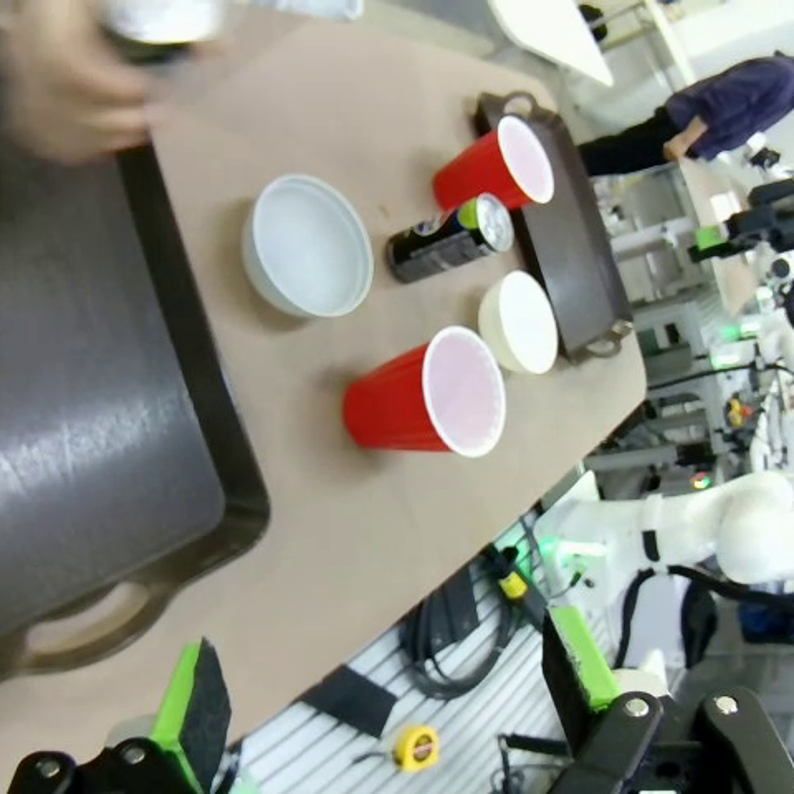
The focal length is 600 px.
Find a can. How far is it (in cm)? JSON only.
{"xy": [442, 243], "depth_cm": 50.5}
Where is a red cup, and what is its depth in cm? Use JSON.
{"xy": [505, 164], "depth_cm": 55.2}
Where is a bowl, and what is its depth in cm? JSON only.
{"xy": [306, 243], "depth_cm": 47.8}
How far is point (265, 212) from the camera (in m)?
0.44
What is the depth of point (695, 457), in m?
2.35
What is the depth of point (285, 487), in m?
0.45
